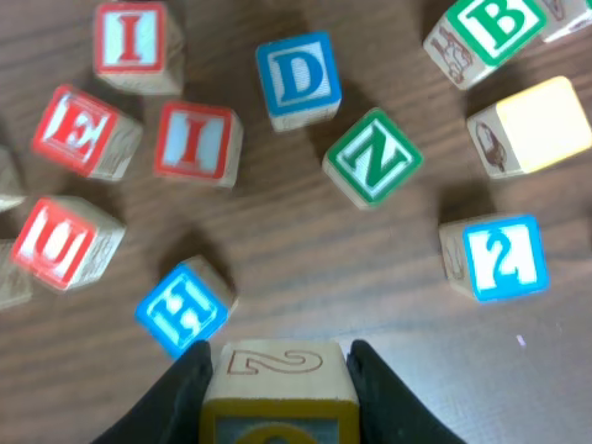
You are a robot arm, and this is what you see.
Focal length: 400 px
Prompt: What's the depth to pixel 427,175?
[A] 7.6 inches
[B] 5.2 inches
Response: A

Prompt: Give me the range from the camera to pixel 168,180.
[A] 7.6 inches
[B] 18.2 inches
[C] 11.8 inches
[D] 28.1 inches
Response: A

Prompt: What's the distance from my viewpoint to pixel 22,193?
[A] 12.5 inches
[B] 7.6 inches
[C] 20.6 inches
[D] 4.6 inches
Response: B

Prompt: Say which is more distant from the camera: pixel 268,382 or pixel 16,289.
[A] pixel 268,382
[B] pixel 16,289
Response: B

